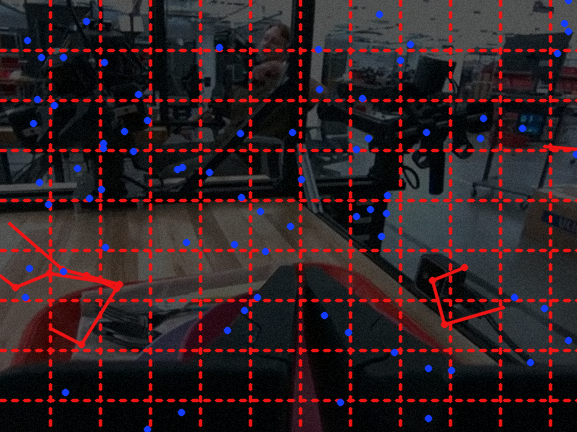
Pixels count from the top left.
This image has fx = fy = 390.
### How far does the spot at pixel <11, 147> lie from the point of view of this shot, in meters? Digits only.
1.56

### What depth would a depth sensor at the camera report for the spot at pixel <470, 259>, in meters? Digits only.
2.36

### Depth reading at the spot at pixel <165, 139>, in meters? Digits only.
1.71

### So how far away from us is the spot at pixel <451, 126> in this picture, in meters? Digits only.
0.75

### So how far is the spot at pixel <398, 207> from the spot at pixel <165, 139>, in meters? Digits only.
2.10

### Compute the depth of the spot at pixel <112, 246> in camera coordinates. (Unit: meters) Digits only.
0.56

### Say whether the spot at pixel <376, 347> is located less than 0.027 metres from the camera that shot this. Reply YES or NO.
NO

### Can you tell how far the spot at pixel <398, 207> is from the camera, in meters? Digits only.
3.22

